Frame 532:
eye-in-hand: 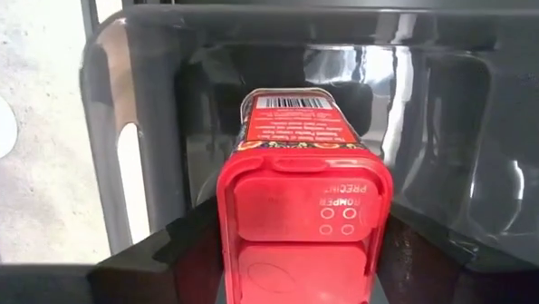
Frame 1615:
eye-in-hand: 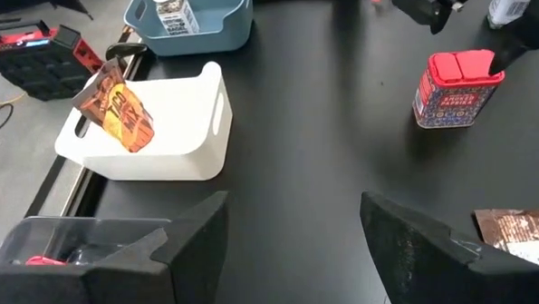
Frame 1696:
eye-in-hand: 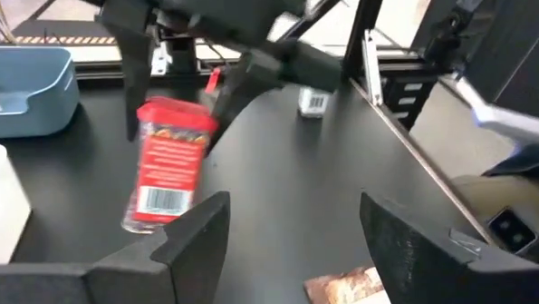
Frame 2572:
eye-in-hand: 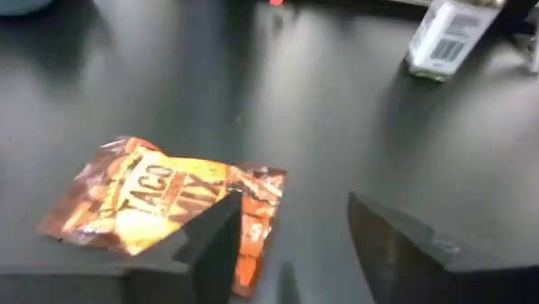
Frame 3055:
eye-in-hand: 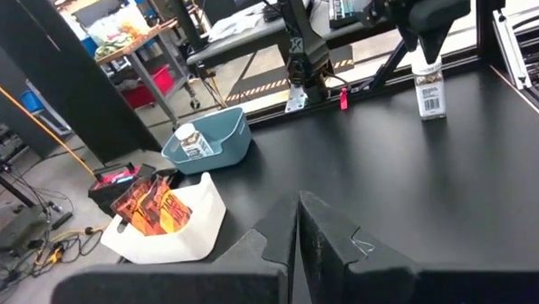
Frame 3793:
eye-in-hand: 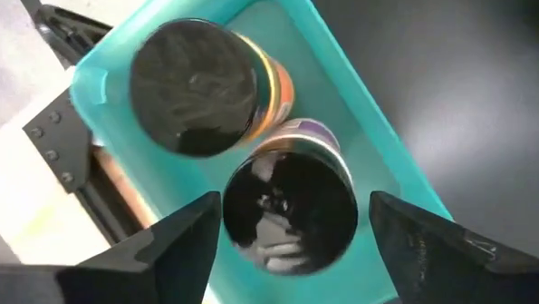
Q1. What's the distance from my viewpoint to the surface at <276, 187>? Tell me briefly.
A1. Somewhere near 9.4 cm.

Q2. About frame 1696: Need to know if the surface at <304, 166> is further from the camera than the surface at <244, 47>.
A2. yes

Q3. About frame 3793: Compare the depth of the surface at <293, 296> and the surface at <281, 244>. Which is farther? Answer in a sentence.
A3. I think the surface at <293, 296>.

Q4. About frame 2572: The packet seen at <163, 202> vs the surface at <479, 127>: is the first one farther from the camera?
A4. no

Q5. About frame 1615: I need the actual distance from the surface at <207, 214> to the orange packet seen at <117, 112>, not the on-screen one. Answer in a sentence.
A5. It's about 33.6 cm.

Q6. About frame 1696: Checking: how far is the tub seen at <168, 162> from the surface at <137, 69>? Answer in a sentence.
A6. That's roughly 5.8 cm.

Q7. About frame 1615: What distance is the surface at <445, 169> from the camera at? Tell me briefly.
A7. Around 33.7 cm.

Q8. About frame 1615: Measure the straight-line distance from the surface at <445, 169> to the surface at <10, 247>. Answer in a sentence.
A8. It comes to 47.3 cm.

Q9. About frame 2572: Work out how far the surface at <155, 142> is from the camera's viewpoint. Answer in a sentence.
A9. That's 20.6 cm.

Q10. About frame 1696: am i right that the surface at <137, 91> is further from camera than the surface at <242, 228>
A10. no

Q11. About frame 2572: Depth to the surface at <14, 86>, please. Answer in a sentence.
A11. It's about 22.3 cm away.

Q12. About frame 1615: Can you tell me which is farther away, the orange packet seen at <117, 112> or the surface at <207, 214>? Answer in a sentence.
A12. The more distant is the orange packet seen at <117, 112>.

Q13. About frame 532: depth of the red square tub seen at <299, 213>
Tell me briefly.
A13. Depth: 7.7 cm.

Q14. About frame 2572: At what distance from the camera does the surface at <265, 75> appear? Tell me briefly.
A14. 26.6 cm.

